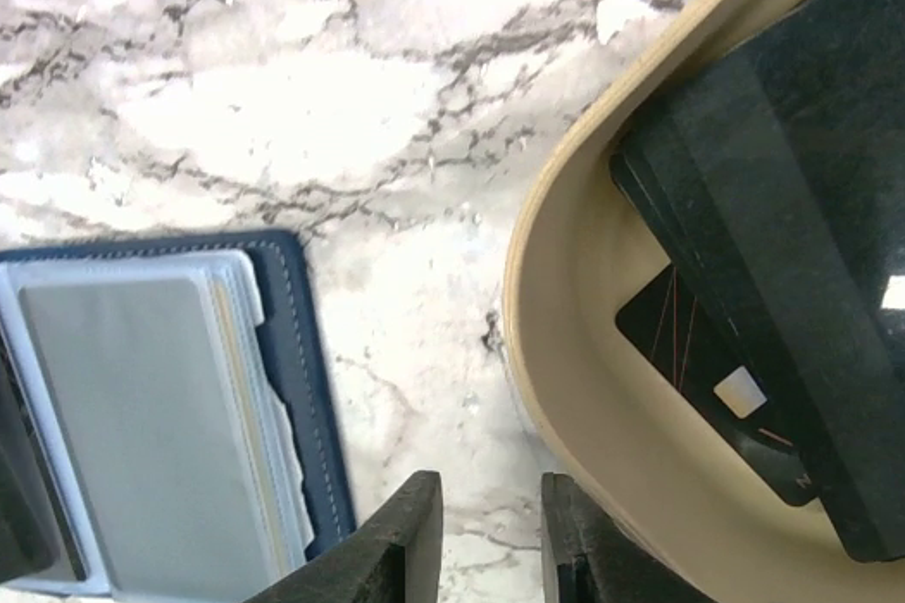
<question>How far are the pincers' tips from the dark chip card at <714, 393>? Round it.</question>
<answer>Around 5 cm, I'd say.</answer>
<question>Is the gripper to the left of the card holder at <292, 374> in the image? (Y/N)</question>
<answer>N</answer>
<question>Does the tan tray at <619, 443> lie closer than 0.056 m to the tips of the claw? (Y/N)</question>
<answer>Y</answer>
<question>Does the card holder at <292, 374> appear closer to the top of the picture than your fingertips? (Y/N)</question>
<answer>Y.</answer>
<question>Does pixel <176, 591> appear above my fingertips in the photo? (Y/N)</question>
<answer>N.</answer>
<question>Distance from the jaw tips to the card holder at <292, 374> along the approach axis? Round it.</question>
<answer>Still 3 cm.</answer>
